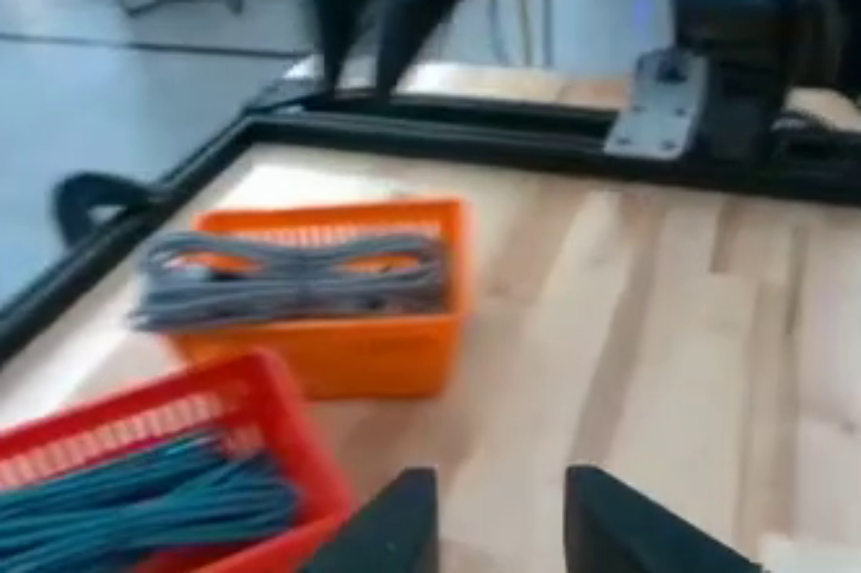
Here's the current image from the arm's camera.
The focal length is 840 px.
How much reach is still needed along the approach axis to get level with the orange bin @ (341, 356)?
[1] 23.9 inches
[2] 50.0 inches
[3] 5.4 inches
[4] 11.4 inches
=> 4
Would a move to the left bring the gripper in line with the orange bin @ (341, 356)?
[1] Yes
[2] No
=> 1
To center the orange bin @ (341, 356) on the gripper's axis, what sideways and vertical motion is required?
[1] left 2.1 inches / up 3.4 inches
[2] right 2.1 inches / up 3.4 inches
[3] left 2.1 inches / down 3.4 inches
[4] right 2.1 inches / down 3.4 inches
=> 3
